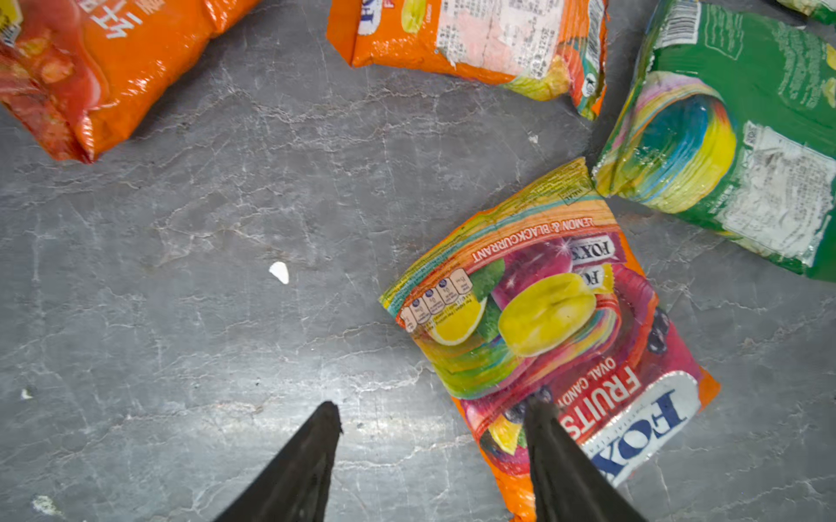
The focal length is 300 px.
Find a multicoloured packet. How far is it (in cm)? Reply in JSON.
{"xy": [529, 312], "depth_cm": 14.5}
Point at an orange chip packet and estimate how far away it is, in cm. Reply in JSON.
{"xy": [91, 57], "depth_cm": 13.2}
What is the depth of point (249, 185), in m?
0.163
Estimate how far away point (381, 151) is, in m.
0.170
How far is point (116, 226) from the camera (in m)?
0.156
